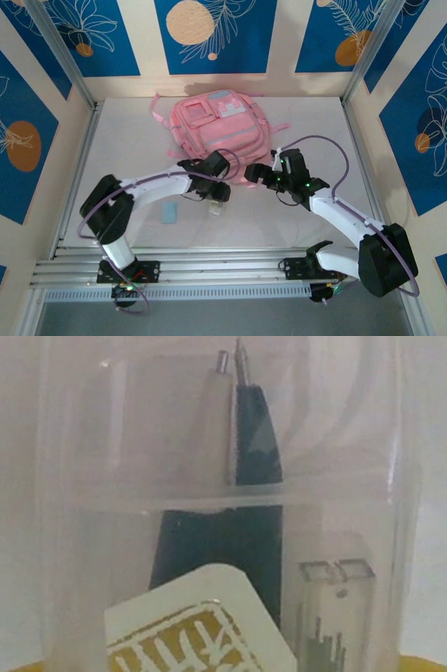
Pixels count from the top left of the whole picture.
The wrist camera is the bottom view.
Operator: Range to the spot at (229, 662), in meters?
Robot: Roughly 0.075m.
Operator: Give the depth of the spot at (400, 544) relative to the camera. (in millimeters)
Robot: Roughly 156mm.
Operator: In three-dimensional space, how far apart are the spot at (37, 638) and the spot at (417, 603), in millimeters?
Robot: Roughly 94mm.
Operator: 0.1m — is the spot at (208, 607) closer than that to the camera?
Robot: Yes.
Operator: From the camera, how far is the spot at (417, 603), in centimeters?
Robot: Roughly 16.2cm.
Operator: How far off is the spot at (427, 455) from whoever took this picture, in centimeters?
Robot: Roughly 15.2cm.
